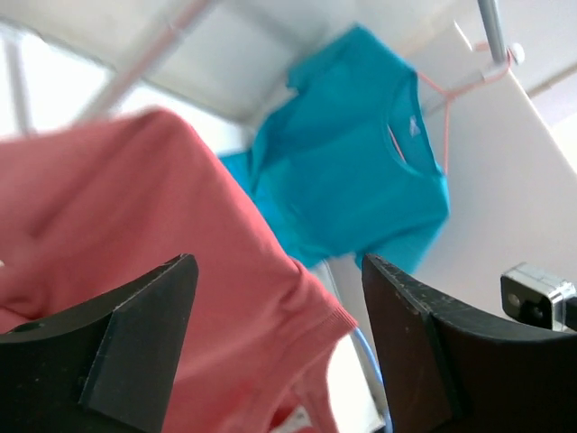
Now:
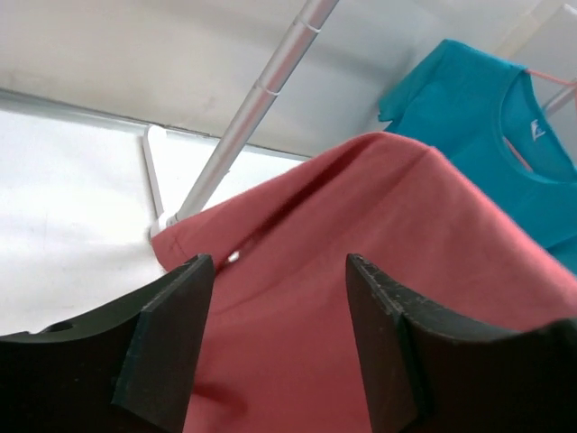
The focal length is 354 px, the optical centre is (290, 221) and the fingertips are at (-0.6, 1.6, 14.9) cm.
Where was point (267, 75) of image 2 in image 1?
[176, 10]
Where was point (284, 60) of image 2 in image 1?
[195, 2]
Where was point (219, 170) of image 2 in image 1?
[109, 102]
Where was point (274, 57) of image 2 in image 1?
out of view
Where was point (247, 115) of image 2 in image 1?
[148, 51]
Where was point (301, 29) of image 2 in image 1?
out of view
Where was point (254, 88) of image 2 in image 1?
[161, 22]
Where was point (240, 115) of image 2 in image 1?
[141, 48]
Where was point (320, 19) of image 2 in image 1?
out of view
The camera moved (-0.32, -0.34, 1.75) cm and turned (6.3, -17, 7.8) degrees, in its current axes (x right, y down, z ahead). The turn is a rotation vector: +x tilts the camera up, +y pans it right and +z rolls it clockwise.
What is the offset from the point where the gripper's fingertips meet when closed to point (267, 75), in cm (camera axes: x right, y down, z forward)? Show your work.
Same point in image 1: (176, 10)
Lens distortion: small
Without the rotation = (176, 10) rotated by (-6.3, 17, -7.8) degrees = (266, 78)
Disparity in y = 78 - 75 = 3 px, too small to triangulate
Depth ~ 30.2 cm
Right of the camera = (x - centre x) * depth / focal length = (267 - 290) * 30.2 / 354 = -2.0 cm
Down from the camera = (y - centre y) * depth / focal length = (75 - 221) * 30.2 / 354 = -12.5 cm
From the fingertips = (right, down, depth) - fingertips = (-2.0, -12.5, 30.2) - (-0.6, 1.6, 14.9) = (-1.4, -14.1, 15.3) cm
Would the fingertips close on that exact spot? no
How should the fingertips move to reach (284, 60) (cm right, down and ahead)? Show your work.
Same point in image 1: (195, 2)
Lens distortion: small
Without the rotation = (195, 2) rotated by (-6.3, 17, -7.8) degrees = (281, 67)
Disparity in y = 67 - 60 = 7 px, too small to triangulate
Depth ~ 29.1 cm
Right of the camera = (x - centre x) * depth / focal length = (284 - 290) * 29.1 / 354 = -0.5 cm
Down from the camera = (y - centre y) * depth / focal length = (60 - 221) * 29.1 / 354 = -13.2 cm
From the fingertips = (right, down, depth) - fingertips = (-0.5, -13.2, 29.1) - (-0.6, 1.6, 14.9) = (0.1, -14.8, 14.2) cm
Would the fingertips close on that exact spot? no
